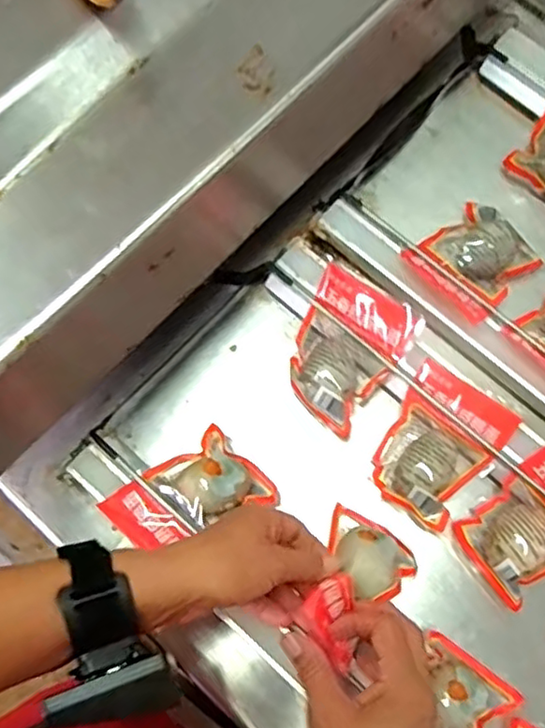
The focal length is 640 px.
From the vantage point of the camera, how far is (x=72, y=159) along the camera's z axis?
0.46m

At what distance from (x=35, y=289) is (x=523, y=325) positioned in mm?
378

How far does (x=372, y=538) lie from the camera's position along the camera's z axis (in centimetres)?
45.7

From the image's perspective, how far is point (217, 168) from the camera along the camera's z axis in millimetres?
453

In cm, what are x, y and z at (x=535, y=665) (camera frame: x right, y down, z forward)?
(20.4, 23.3, 45.4)

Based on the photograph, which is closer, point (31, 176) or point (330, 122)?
point (31, 176)

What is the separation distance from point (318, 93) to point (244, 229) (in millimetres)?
108

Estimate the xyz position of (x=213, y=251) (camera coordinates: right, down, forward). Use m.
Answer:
(-0.042, -0.082, 0.503)

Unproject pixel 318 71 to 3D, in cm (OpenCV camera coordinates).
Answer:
(3.4, -19.6, 46.9)

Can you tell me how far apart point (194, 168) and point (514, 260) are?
27.8 centimetres

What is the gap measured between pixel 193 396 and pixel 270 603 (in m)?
0.20

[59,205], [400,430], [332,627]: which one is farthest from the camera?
[400,430]

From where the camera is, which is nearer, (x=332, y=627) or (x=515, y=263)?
(x=332, y=627)

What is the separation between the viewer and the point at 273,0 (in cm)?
48.7

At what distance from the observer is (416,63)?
555 millimetres

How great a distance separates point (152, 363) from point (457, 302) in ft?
0.86

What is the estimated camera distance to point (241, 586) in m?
0.37

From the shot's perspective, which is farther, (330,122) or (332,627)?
(330,122)

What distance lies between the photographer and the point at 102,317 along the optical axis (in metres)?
0.45

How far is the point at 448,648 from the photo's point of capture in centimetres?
44.3

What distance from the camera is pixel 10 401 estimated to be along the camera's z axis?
17.24 inches

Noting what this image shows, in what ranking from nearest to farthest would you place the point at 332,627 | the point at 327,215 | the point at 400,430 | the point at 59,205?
the point at 332,627
the point at 59,205
the point at 400,430
the point at 327,215

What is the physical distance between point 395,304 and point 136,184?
0.684 ft
